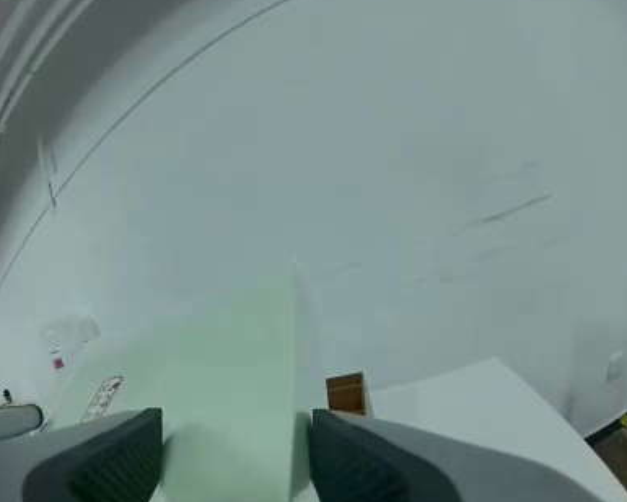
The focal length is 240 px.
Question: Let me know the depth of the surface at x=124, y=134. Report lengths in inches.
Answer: I'd estimate 36.7 in.

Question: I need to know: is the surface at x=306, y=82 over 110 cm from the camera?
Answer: Nope

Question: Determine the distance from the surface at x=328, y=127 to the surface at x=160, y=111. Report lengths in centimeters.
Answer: Roughly 73.8 cm.

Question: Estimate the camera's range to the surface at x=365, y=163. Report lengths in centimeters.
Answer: That's 80.6 cm.

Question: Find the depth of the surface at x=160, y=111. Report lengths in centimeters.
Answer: The surface at x=160, y=111 sits about 90.3 cm away.

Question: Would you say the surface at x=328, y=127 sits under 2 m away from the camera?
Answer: Yep

